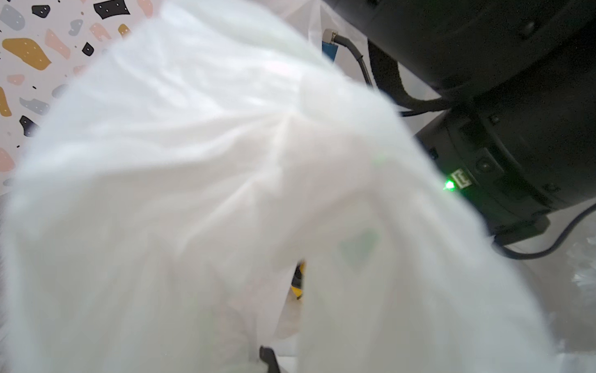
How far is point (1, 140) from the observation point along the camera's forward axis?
45.6cm

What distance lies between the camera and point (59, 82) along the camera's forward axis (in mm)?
470

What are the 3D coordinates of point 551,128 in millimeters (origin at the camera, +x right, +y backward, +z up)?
(77, -99, 16)

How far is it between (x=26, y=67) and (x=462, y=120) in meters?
0.649

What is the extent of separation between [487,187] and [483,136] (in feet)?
0.061

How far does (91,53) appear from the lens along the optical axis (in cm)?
47.9

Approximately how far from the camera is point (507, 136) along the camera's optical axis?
105 millimetres

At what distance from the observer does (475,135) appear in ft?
0.375

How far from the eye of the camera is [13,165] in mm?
481

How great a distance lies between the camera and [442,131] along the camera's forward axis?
4.88 inches

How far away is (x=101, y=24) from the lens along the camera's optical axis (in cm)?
47.0

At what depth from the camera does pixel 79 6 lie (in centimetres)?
44.5

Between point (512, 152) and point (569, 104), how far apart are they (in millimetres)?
17

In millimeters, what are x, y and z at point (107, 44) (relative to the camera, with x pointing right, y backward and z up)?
(-355, -486, 246)

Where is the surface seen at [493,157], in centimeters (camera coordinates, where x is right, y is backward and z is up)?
(6.9, -11.1, 0.9)
